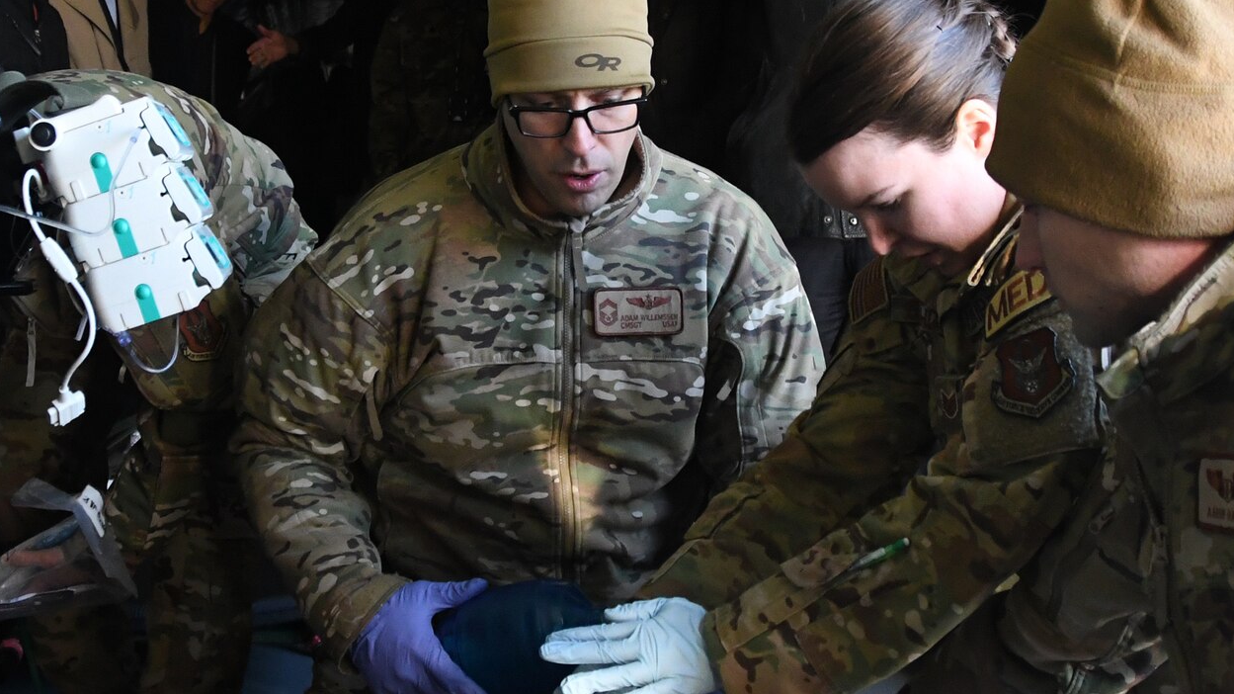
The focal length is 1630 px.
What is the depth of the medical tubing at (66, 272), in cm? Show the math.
Edges: (38, 171), (70, 423)
Actual size ≈ 28.7 cm
Size in pixels = sqrt((70 - 38)^2 + (423 - 171)^2) = 254 px
Depth = focal length * actual size / size in pixels = 1630 * 28.7 / 254 = 184.2 cm
